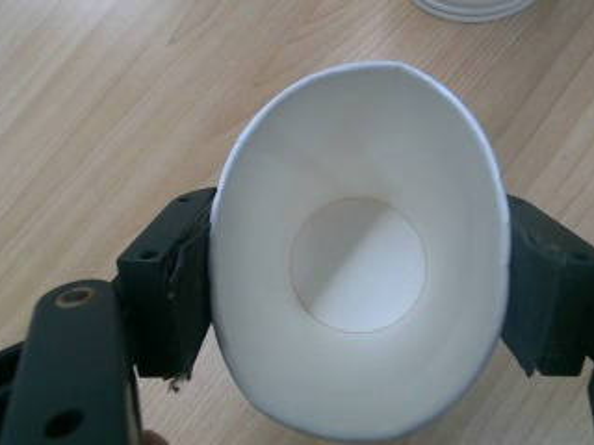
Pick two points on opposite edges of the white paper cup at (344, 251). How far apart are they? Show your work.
Actual span ~ 6.4 cm
Endpoints: (210, 251), (507, 251)
Apparent span = 507 - 210 = 297 px
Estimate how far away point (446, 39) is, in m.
0.176
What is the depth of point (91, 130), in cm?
20.2
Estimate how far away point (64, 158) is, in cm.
20.2
